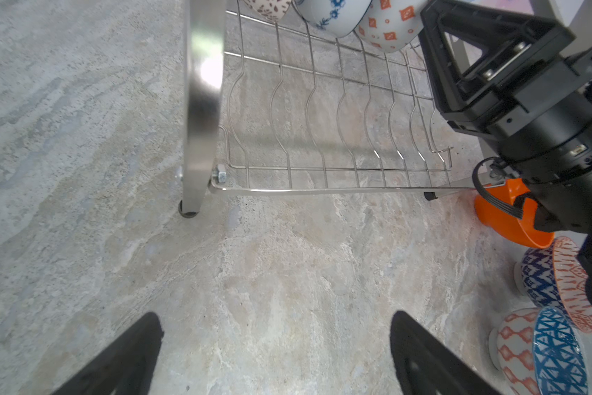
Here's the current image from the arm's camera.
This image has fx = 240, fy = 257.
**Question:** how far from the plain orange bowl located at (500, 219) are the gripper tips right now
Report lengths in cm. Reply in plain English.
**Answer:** That's about 37.4 cm.

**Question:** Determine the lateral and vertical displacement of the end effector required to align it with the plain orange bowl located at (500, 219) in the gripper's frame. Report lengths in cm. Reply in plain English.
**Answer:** Shift 30.1 cm to the right and 9.3 cm down.

